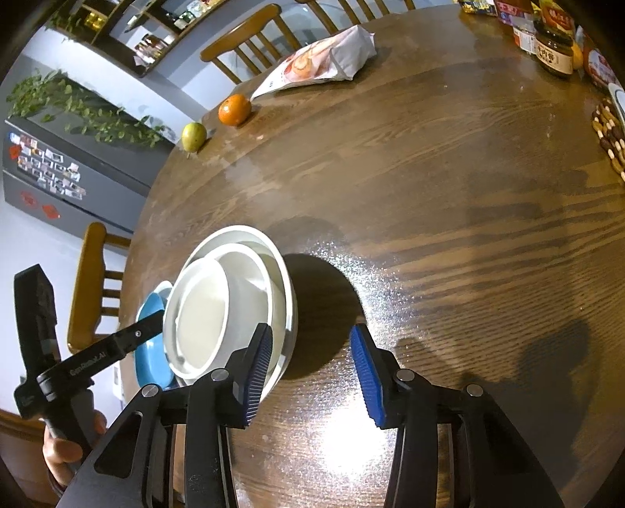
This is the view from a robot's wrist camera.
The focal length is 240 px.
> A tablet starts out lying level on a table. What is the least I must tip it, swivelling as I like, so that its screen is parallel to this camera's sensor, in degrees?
37
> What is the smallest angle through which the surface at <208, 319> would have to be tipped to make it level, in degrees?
19
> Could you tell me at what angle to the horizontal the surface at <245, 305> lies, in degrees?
69
